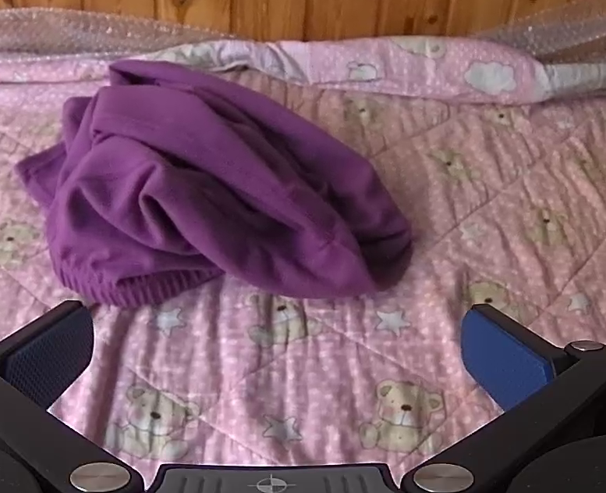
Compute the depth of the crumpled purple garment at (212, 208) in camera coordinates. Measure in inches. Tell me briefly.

The crumpled purple garment at (212, 208) sits about 15.7 in away.

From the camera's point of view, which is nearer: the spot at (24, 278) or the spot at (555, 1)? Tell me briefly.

The spot at (24, 278) is the nearer one.

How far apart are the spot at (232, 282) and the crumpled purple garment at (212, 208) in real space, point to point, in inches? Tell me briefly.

Just about 3.1 in.

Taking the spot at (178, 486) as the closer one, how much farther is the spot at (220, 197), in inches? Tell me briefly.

The gap is 13.8 in.

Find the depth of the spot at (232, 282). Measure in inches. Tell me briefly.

I'd estimate 18.0 in.

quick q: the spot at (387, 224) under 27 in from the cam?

yes

